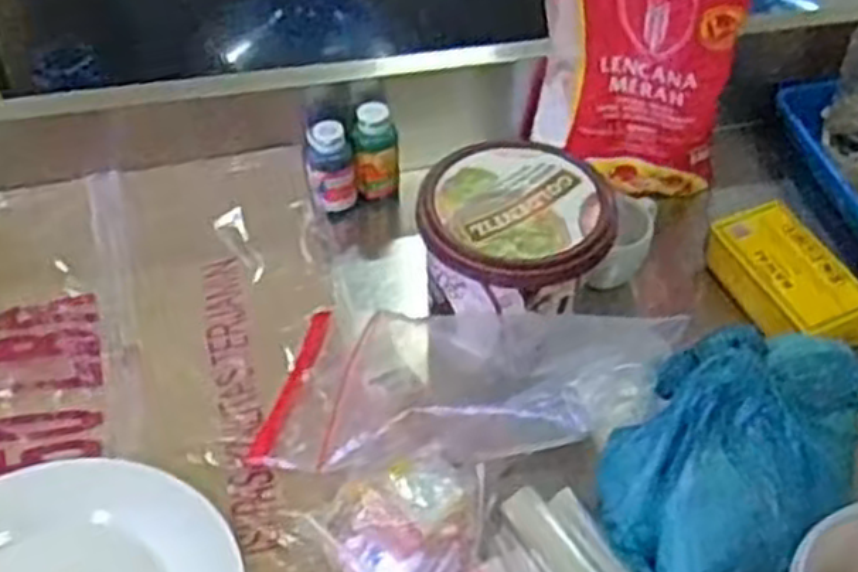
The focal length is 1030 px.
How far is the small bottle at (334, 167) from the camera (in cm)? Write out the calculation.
Opposite edges: (324, 119), (336, 214)
Real size ≈ 7.4 cm
Size in the image = √((336 - 324)² + (214 - 119)²) = 96 px
Depth = focal length × real size / size in the image = 1030 × 7.4 / 96 = 79.4 cm
